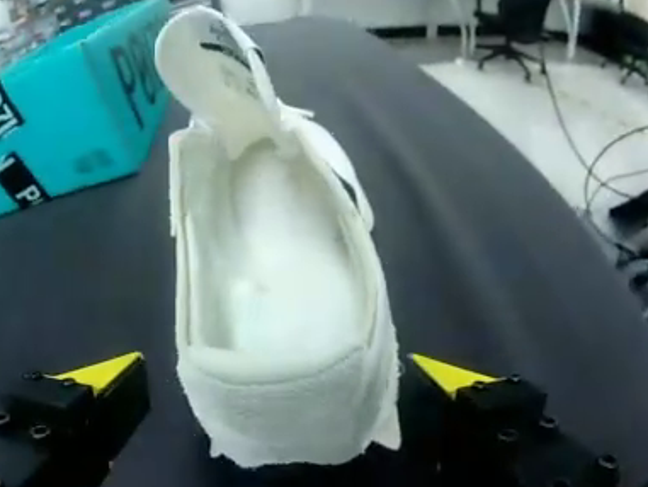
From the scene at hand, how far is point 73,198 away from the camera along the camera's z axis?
0.328m

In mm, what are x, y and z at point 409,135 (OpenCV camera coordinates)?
(87, -107, 343)

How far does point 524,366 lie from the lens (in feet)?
0.576

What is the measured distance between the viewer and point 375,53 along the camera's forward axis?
0.535 metres

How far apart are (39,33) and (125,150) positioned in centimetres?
317.8

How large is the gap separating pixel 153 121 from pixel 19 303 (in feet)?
0.913

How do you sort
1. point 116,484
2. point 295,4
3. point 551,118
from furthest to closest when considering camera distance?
point 295,4 → point 551,118 → point 116,484

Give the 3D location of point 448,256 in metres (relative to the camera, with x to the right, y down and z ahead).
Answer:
(0.085, 0.009, 0.236)

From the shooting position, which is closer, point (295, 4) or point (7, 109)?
point (7, 109)

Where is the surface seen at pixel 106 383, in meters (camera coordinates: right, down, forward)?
(-0.054, 0.037, 0.075)

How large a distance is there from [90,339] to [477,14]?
2.999 metres

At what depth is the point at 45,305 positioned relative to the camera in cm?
22.8

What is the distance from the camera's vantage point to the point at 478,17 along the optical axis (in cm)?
218.0

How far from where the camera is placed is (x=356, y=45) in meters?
0.577

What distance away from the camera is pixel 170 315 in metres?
0.219

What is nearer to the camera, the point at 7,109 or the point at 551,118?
the point at 7,109

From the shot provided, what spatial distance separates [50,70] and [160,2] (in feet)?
1.099

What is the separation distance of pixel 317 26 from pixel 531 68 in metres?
2.597

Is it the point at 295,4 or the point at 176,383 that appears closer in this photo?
the point at 176,383

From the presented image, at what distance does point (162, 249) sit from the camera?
0.261m

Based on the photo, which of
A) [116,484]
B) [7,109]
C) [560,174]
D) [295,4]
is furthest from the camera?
[295,4]

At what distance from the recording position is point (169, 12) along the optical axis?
1.626 ft

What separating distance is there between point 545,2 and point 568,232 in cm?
258.9
